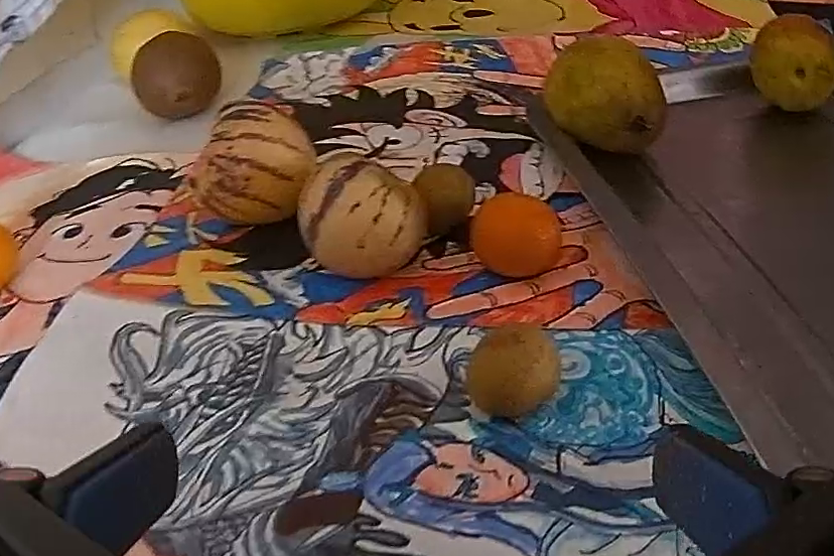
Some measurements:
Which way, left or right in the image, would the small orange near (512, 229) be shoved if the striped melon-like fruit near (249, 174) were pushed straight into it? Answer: right
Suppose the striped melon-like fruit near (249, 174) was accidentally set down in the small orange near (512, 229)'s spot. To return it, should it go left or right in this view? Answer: left
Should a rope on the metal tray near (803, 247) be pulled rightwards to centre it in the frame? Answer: no
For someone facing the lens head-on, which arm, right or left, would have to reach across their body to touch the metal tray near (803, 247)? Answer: right
